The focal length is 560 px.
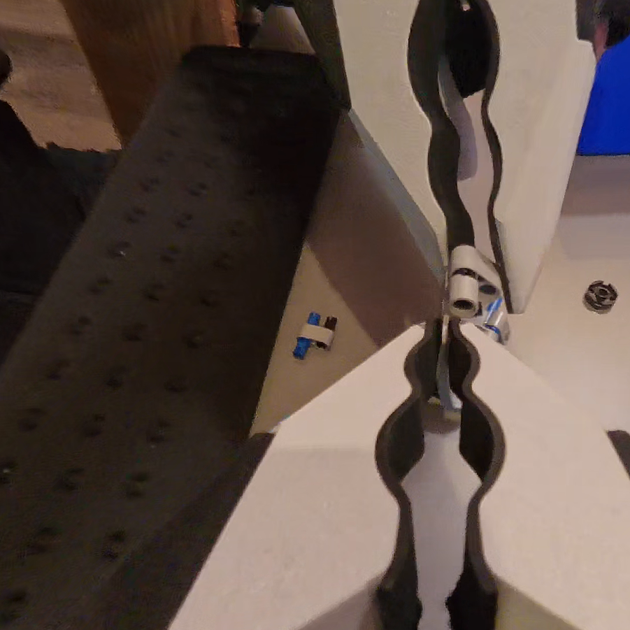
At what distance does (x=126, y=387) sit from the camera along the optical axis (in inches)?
9.52

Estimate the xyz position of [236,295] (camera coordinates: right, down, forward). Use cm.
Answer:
(-3.2, -0.7, 26.7)

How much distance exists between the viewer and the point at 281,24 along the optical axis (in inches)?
17.28

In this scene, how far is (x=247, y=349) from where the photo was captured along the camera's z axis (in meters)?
0.255

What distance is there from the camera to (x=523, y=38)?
0.431 ft

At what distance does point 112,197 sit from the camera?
1.010 ft

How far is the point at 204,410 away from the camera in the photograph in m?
0.234

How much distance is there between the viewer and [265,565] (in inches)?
2.81

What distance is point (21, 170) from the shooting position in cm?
41.4

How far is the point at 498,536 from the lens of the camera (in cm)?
6.9
